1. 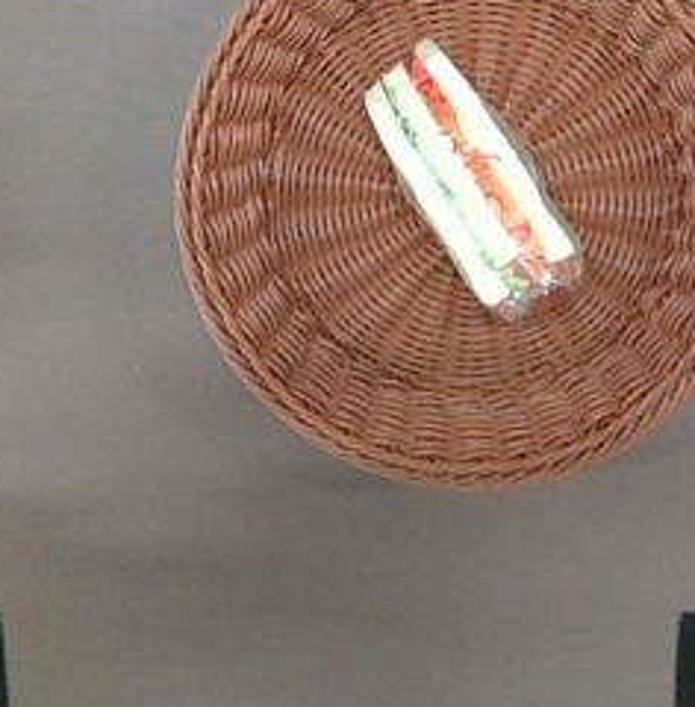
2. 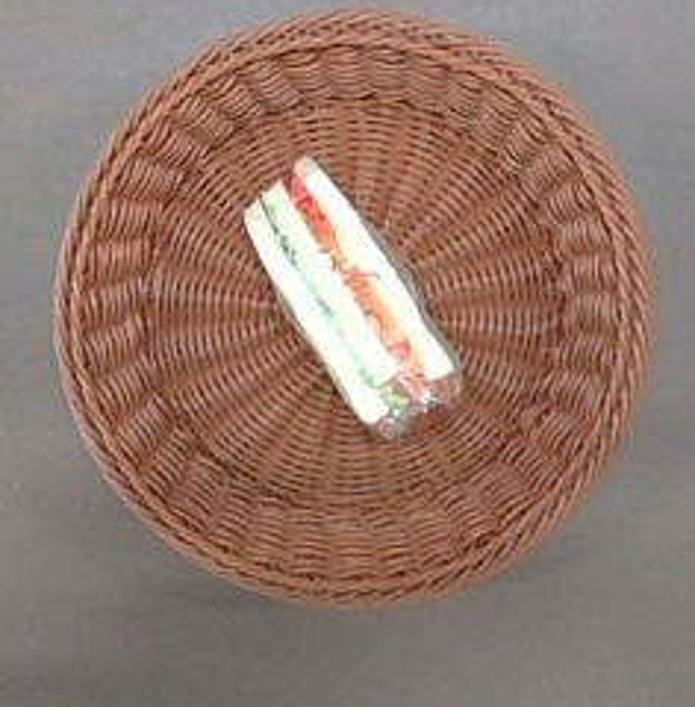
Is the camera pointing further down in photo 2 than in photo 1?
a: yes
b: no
b
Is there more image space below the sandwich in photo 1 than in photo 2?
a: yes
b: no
a
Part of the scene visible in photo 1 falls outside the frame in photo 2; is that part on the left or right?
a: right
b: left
b
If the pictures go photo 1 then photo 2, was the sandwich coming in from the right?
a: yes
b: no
a
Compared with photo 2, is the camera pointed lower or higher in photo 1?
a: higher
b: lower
b
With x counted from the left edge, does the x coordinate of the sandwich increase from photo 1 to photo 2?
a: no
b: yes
a
